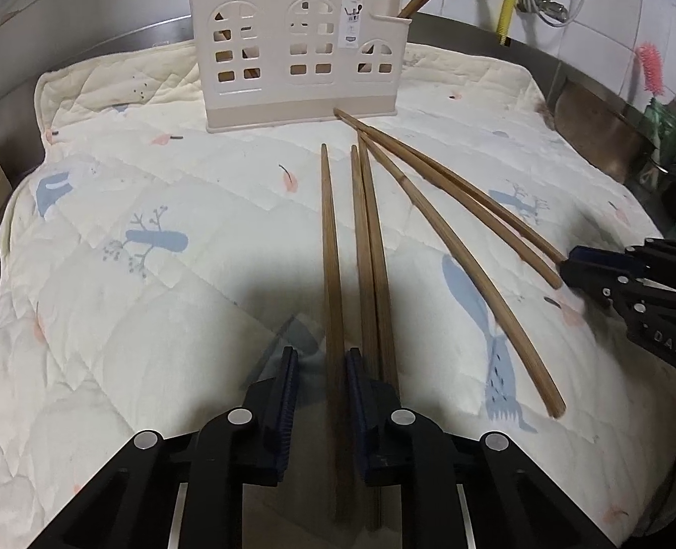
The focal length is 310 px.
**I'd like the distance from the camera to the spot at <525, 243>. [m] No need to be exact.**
Approx. 0.18m.

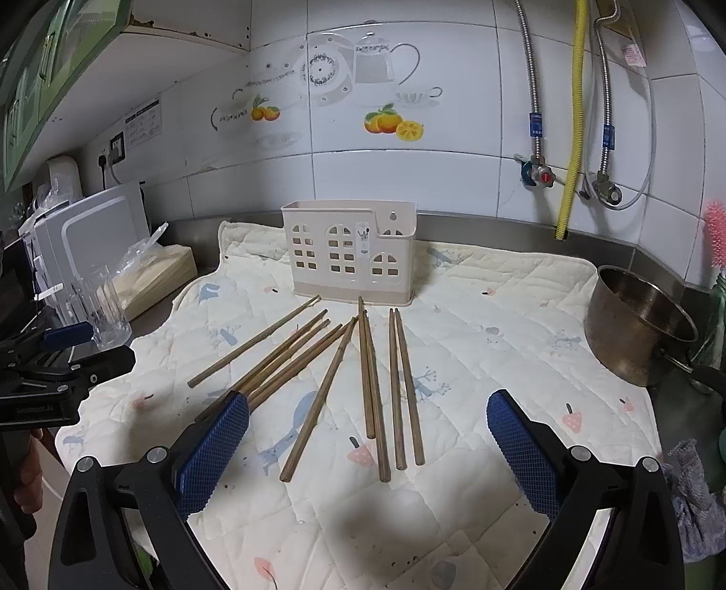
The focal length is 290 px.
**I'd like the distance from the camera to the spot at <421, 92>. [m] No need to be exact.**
Approx. 0.40m.

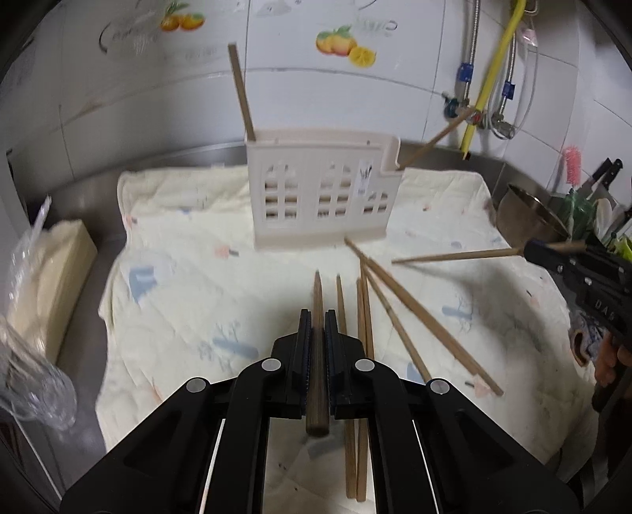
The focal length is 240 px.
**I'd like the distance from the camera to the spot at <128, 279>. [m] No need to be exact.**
Approx. 0.23m.

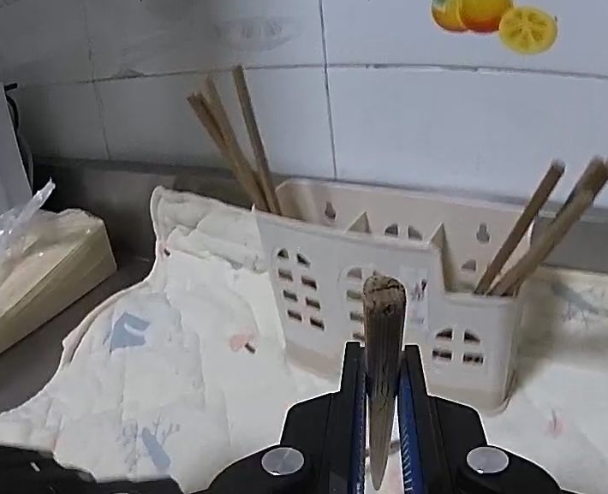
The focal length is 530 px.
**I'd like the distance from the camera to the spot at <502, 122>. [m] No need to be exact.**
Approx. 0.40m.

